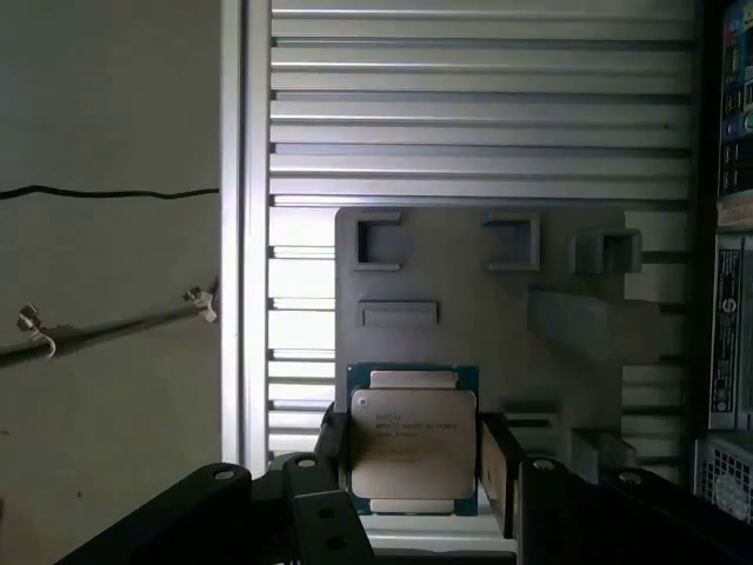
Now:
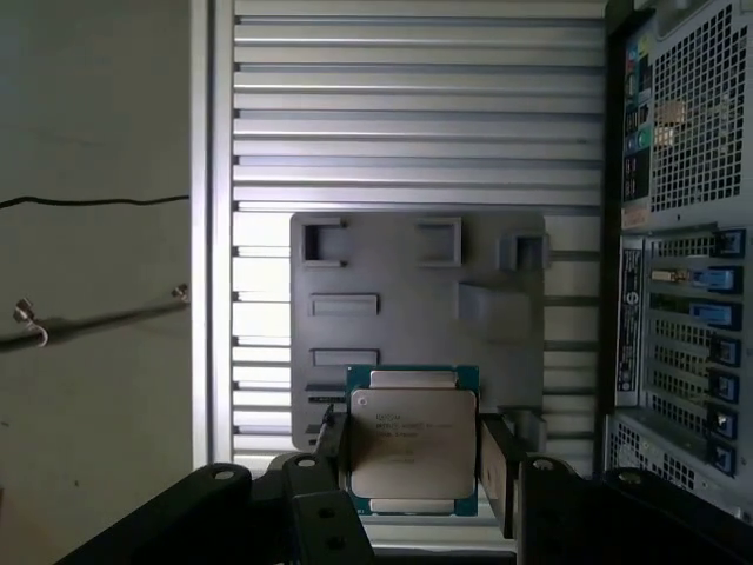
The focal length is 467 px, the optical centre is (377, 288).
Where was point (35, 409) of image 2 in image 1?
[37, 416]
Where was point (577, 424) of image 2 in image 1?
[660, 448]
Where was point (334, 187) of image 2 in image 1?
[386, 179]
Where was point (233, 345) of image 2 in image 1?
[268, 359]
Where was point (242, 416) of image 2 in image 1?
[279, 439]
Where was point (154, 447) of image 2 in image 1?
[161, 457]
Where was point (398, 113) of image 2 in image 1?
[459, 95]
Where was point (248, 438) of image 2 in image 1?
hidden
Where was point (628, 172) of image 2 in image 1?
[728, 161]
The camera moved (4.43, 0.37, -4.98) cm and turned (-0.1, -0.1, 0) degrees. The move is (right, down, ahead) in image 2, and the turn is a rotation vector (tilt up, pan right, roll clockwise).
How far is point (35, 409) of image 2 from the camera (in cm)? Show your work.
Same point in image 1: (37, 416)
Lens distortion: small
Without the rotation = (37, 416) rotated by (0.1, 0.1, 0) degrees = (38, 415)
Shift in y = 415 - 409 = 6 px, too small to triangulate
Depth by eye ≈ 126.6 cm
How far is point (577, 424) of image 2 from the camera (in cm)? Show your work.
Same point in image 1: (660, 448)
Lens distortion: small
Without the rotation = (660, 448) rotated by (0.1, 0.1, 0) degrees = (661, 447)
Shift in x = 661 - 577 = 84 px
Pixels from centre = 661 - 377 = 284 px
Depth = (focal length · move right - pixels from centre · move ahead) / shift = (467 · 4.43 - 284 · (-4.98)) / 84 = (2068.81 - (-1414.32)) / 84 = 3483.13 / 84 = 41.5 cm
